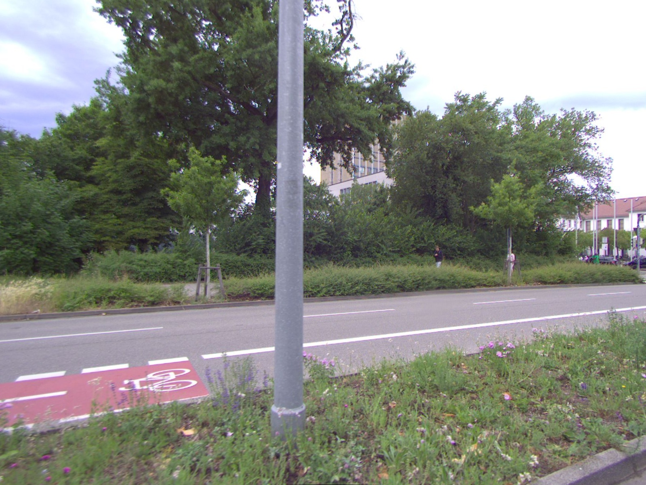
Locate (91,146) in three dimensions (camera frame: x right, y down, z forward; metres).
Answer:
(-15.97, -6.35, 27.88)

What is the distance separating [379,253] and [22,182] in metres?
18.6

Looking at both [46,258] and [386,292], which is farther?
[46,258]

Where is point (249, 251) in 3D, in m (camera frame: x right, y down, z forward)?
(-3.59, 0.42, 19.67)

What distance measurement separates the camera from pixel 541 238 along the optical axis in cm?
2942

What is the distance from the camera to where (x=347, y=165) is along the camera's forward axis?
2359 cm

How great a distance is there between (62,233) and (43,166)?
1080cm

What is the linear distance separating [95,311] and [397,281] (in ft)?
32.3

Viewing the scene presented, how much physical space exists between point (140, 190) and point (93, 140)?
4.15 m

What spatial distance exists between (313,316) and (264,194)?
14.8m

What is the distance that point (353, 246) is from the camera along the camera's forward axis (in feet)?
73.5

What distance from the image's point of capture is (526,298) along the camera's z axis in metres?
12.7

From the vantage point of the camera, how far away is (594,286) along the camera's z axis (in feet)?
56.4

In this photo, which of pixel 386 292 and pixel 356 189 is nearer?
pixel 386 292

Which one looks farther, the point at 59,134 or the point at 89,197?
the point at 59,134

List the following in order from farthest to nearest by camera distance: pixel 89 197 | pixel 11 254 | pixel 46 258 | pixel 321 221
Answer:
1. pixel 89 197
2. pixel 321 221
3. pixel 46 258
4. pixel 11 254

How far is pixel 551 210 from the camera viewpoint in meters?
30.3

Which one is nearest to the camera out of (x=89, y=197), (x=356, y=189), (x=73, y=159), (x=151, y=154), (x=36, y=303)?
(x=36, y=303)

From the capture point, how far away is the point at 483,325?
772 centimetres

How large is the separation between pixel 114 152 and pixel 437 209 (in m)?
21.2

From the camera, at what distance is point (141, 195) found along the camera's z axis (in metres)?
26.1

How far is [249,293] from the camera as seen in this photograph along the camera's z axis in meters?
12.7

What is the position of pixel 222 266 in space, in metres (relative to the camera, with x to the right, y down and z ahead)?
(-4.59, 1.06, 18.41)
